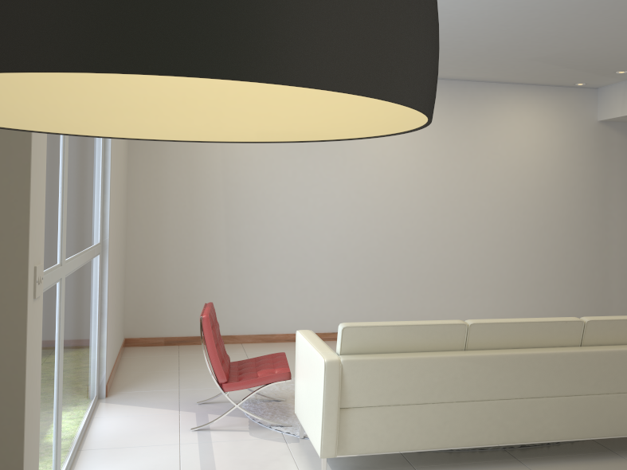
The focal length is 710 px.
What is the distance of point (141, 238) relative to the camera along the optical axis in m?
7.98

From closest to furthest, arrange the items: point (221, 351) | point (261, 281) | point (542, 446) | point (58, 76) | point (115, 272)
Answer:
point (58, 76) → point (542, 446) → point (221, 351) → point (115, 272) → point (261, 281)

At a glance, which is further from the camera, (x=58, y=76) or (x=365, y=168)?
(x=365, y=168)

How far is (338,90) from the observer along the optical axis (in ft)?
1.88

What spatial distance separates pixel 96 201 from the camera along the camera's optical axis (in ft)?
18.1

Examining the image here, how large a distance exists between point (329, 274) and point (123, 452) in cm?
409

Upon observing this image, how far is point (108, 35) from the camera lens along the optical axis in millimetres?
509

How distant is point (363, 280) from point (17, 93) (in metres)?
7.63

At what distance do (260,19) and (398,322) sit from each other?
12.3ft

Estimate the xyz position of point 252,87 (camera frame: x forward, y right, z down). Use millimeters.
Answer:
(1085, -95, -229)

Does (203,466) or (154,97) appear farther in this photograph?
(203,466)

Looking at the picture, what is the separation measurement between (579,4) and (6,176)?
15.0 feet

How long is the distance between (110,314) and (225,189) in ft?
7.88

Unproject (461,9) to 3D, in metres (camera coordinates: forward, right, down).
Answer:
(5.50, 1.19, -1.81)

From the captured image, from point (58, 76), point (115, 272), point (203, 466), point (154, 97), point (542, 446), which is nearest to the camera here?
point (58, 76)

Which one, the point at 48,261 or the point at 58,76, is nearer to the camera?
the point at 58,76

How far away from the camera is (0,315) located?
224 cm

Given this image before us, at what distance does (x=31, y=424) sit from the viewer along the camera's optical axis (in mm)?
2371

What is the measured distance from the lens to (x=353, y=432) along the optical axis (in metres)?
4.16

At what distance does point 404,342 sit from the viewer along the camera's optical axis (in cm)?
418

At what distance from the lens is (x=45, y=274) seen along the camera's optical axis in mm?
3415

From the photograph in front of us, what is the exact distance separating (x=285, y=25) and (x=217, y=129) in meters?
0.57

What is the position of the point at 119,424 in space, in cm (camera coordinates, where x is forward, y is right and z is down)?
(525, -139, 136)
